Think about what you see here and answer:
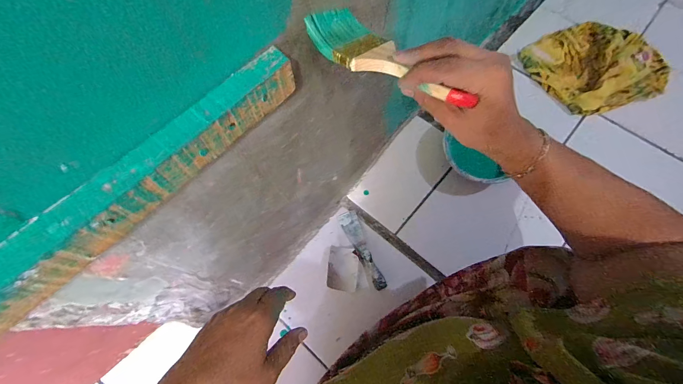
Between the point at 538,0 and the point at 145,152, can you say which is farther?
the point at 538,0

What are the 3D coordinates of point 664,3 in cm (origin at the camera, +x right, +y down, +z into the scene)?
(114.8, -67.0, 106.7)

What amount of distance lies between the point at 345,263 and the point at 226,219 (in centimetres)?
36.5

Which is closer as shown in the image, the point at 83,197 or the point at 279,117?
the point at 83,197

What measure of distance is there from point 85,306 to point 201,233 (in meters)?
0.13

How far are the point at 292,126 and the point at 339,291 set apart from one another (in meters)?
0.43

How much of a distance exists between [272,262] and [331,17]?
528 millimetres

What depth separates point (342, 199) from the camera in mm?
788

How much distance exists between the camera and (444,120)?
28.6 cm

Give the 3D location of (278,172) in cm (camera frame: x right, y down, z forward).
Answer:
(-9.8, -3.0, 46.2)

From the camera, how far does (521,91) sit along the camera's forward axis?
90.2 cm

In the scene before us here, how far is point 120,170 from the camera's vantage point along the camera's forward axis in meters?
0.23

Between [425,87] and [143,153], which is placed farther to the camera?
[425,87]

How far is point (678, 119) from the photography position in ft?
2.84

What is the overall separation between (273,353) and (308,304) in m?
0.45

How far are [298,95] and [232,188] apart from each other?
0.481 ft

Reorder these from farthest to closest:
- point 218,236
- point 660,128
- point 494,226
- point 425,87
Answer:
point 660,128, point 494,226, point 218,236, point 425,87

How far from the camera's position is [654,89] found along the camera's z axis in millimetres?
863

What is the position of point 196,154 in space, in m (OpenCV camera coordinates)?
(-0.126, -0.032, 0.260)

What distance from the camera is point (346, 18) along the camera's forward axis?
33.8 centimetres

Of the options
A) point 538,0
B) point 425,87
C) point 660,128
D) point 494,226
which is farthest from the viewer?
point 538,0

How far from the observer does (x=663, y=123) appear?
88.2 cm

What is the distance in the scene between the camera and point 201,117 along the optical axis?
25.6 cm
